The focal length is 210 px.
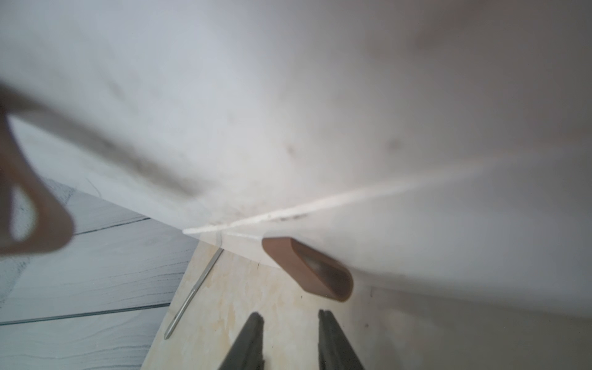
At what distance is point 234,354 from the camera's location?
6.7 cm

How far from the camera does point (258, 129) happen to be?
37mm

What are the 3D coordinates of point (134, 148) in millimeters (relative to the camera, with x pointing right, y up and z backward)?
(-37, 9, -48)

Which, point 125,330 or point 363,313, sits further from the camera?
point 125,330

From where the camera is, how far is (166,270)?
16.84 inches

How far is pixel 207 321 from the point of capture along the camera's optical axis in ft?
0.791

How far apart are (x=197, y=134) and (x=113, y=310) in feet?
1.736

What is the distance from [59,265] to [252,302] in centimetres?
43.7

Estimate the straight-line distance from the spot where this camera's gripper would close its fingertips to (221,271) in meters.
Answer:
0.204

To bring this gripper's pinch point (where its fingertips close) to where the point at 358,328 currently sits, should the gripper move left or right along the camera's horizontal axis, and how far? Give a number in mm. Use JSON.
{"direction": "right", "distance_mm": 32}

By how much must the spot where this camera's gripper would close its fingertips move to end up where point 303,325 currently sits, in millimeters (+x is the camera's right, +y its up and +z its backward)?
(6, -27, -36)

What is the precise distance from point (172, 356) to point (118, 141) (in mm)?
347

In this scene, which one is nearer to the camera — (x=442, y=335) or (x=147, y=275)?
(x=442, y=335)

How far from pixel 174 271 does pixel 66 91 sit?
0.472 meters

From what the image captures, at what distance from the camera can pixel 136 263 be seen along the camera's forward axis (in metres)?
0.412

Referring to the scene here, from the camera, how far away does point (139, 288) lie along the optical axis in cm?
41.1

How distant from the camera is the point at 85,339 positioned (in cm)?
38.0

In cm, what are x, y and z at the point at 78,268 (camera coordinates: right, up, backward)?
(-39.8, -13.2, -38.4)

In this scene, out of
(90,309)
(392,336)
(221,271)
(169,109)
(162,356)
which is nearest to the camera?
(169,109)

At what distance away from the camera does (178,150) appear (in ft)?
0.147

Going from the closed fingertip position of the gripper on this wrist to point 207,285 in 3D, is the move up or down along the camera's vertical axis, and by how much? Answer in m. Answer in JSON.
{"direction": "down", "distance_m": 0.072}

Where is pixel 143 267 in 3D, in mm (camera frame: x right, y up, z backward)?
(-299, -141, -415)

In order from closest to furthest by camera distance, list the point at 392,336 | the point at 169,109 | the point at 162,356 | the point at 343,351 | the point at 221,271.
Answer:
the point at 169,109
the point at 343,351
the point at 392,336
the point at 221,271
the point at 162,356

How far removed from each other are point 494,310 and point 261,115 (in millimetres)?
95

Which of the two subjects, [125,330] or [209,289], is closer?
[209,289]

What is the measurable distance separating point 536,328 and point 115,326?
22.26 inches

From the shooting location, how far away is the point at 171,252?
1.422ft
